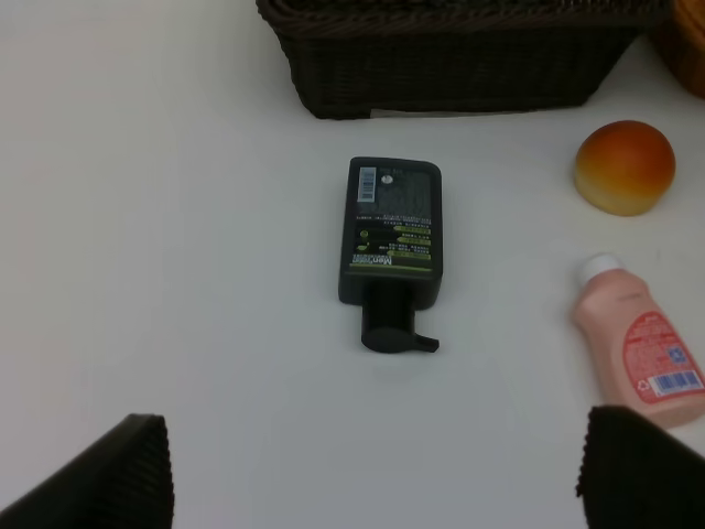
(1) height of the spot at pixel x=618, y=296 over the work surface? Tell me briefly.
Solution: Its height is 3.0 centimetres.
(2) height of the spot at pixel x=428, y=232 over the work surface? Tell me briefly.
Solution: Its height is 3.6 centimetres.
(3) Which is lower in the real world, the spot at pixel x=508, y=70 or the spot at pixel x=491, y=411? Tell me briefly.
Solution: The spot at pixel x=491, y=411 is lower.
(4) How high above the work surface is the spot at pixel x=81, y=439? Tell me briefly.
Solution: Its height is 0.0 centimetres.
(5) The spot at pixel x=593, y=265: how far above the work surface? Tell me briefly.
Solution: It's 1.9 centimetres up.
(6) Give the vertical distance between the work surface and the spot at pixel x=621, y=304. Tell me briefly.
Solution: Its height is 3.1 centimetres.
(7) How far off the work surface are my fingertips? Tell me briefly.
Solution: The tips are 24.7 centimetres up.
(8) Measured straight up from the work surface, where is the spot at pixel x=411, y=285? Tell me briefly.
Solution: It's 3.1 centimetres up.
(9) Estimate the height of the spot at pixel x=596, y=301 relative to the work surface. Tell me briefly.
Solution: It's 2.6 centimetres up.
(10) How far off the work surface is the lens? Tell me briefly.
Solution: The camera is at 36.6 centimetres.
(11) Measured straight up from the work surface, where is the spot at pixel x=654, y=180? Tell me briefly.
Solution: Its height is 3.7 centimetres.
